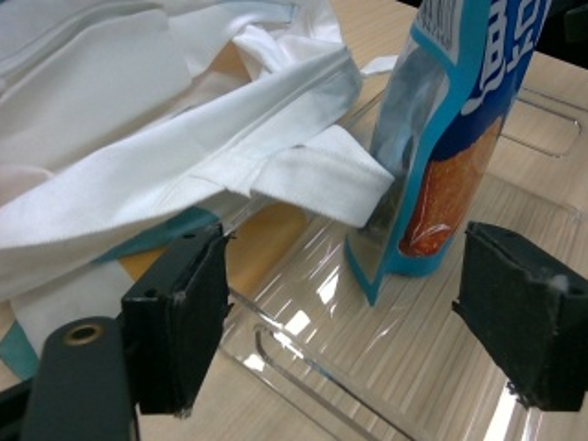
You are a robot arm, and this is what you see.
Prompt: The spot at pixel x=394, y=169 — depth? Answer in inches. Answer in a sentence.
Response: The spot at pixel x=394, y=169 sits 7.2 inches from the camera.

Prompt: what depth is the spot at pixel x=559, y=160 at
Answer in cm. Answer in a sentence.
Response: From the lens, the spot at pixel x=559, y=160 is about 34.9 centimetres away.

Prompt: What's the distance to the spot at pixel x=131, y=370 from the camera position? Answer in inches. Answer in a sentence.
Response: The z-distance from the camera to the spot at pixel x=131, y=370 is 2.6 inches.

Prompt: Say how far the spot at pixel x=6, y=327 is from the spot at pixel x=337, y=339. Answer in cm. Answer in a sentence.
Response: Taking depth into account, the spot at pixel x=6, y=327 and the spot at pixel x=337, y=339 are 17.8 centimetres apart.

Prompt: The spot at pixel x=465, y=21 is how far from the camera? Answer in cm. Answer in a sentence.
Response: The camera sees the spot at pixel x=465, y=21 at a depth of 12.0 centimetres.

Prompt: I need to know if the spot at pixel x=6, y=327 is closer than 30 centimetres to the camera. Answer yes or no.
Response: Yes.

